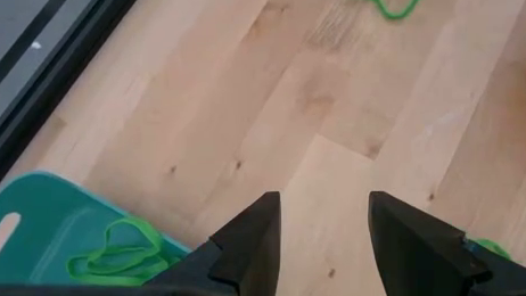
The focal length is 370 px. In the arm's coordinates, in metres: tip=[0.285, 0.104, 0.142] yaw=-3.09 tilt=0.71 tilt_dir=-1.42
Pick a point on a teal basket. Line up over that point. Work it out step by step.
Teal basket: at (66, 216)
Going straight down, the gripper lands at: (327, 255)
Gap right in the picture: about -0.190 m
Gap up in the picture: about 0.029 m
Picture right, in the arm's axes = (cos(yaw), sin(yaw)) = (cos(-3.09), sin(-3.09)) = (-0.999, -0.052)
Picture up, in the arm's axes = (-sin(yaw), cos(yaw)) = (0.052, -0.999)
Move = gap right * picture right + gap up * picture up = -0.190 * (-0.999, -0.052) + 0.029 * (0.052, -0.999) = (0.191, -0.019) m
Target = tip + move = (0.285, 0.104) + (0.191, -0.019) = (0.476, 0.085) m
Distance to move = sqrt(0.191^2 + (-0.019)^2) = 0.192 m
Lined up before the move (within 0.02 m)? 0.192 >= 0.02, so no
